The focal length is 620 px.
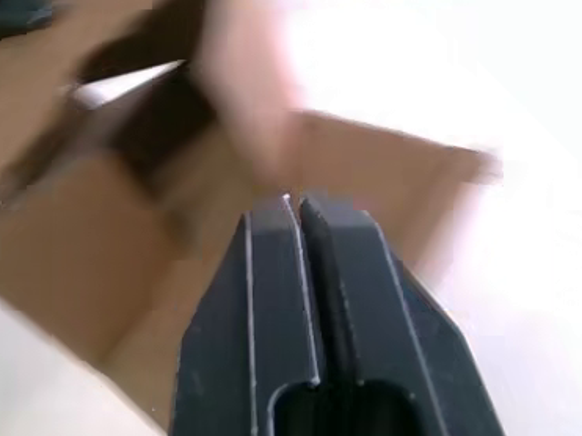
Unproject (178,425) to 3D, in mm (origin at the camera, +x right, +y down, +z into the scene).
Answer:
(-11, 20, 60)

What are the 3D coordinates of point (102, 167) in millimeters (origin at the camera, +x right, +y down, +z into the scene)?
(-48, -13, 154)

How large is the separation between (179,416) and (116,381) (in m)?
0.10

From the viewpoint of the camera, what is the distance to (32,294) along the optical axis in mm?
145

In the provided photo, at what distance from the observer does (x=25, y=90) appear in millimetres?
150

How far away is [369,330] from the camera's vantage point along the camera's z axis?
6.6cm

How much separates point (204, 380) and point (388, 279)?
0.078ft

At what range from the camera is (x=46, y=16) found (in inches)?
6.23

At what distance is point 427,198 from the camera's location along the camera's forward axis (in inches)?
5.67

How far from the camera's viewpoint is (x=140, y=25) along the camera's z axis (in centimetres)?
15.4

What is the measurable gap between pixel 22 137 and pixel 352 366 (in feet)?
0.36

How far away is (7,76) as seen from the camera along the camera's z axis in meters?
0.15

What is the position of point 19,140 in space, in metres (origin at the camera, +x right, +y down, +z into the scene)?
(-0.064, -0.018, 0.141)

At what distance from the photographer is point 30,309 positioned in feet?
0.48

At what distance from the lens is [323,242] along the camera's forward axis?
0.255 ft

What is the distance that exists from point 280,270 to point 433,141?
0.301 feet

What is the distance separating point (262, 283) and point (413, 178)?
85 millimetres
